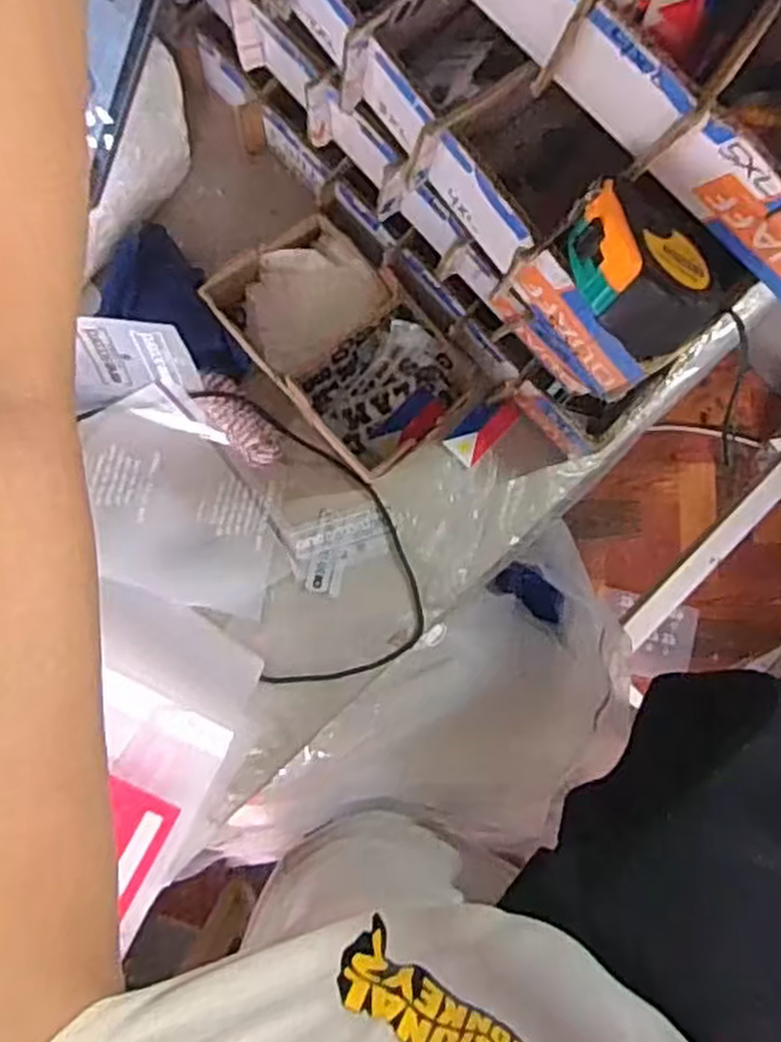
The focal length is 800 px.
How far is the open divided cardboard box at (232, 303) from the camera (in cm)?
59.6
